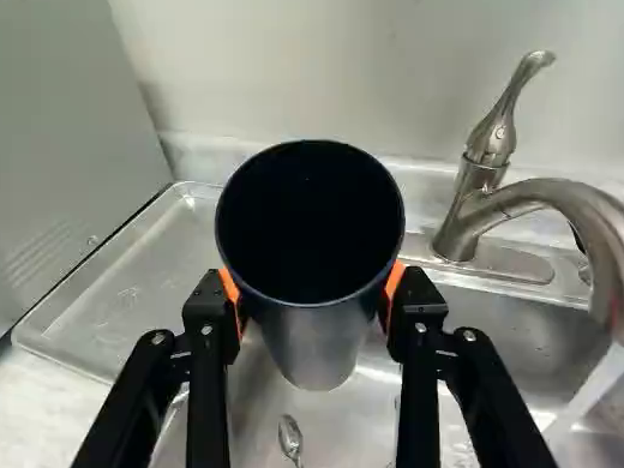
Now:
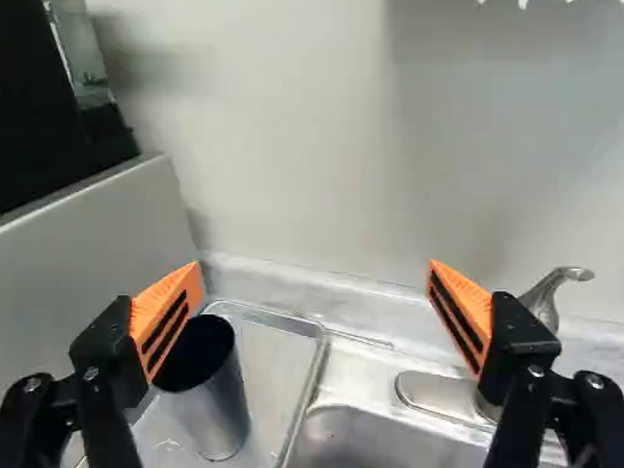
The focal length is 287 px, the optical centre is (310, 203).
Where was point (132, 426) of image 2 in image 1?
[94, 282]
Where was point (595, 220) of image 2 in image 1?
[567, 49]
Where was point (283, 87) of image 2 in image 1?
out of view
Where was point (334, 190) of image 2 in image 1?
[294, 36]
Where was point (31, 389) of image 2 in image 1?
on the gripper
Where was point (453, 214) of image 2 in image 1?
[421, 55]
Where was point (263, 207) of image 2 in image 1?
[220, 68]
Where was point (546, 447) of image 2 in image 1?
[499, 281]
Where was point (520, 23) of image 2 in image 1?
out of view
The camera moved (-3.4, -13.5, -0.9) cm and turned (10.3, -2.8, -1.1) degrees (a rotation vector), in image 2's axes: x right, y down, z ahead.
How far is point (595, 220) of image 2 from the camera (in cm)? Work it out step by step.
Match in image 1: (567, 49)
Lens distortion: too large to triangulate
Depth by eye ~ 34.6 cm
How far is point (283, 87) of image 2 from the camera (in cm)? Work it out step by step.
Match in image 1: out of view, so can't triangulate
Depth by eye ~ 38.9 cm
